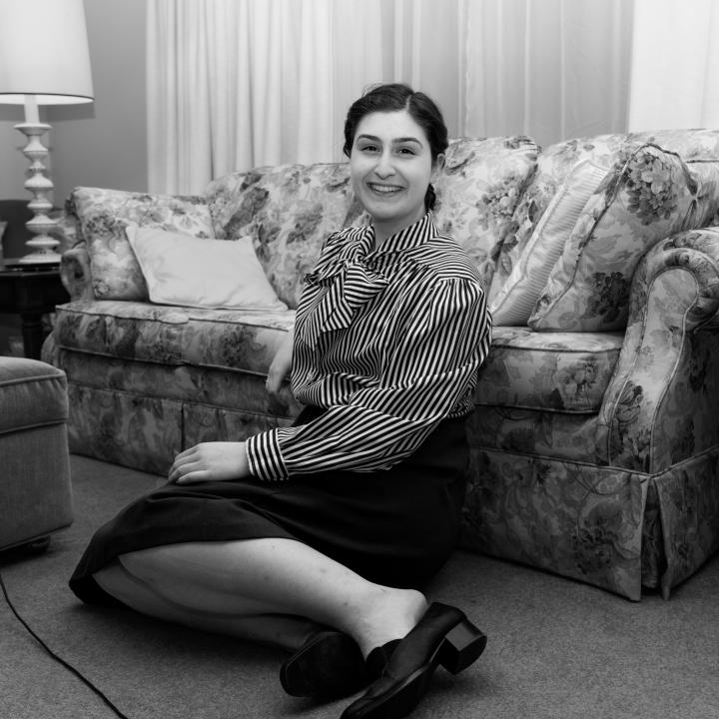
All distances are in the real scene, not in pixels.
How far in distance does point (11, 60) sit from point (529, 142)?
1.97 metres

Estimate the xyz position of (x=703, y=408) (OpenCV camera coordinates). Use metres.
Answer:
(0.65, 0.09, 1.80)

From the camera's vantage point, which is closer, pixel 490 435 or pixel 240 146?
pixel 490 435

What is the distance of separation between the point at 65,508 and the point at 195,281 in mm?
959

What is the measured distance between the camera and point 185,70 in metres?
3.86

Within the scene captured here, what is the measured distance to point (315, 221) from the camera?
289cm

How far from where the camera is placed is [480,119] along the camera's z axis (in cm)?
299

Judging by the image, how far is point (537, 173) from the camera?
2438 mm

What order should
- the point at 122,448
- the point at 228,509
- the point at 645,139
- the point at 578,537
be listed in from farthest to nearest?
the point at 122,448 → the point at 645,139 → the point at 578,537 → the point at 228,509

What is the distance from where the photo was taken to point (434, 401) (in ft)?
4.99

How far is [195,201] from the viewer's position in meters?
3.20

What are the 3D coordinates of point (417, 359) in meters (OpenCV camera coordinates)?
(0.09, 0.00, 1.53)

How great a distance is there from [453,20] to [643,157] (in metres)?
1.54

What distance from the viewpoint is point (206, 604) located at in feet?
4.84

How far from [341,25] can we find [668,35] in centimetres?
124

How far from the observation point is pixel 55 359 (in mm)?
2891

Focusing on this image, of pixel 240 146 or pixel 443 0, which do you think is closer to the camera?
pixel 443 0

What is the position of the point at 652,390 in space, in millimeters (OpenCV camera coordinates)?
(515, 55, 1669)

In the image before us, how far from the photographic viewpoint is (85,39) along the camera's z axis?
360 centimetres

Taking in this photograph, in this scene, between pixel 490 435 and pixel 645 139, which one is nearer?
pixel 490 435

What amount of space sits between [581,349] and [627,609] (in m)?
0.47

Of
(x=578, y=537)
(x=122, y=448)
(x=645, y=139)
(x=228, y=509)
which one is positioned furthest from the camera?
(x=122, y=448)

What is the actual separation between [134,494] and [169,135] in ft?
6.52
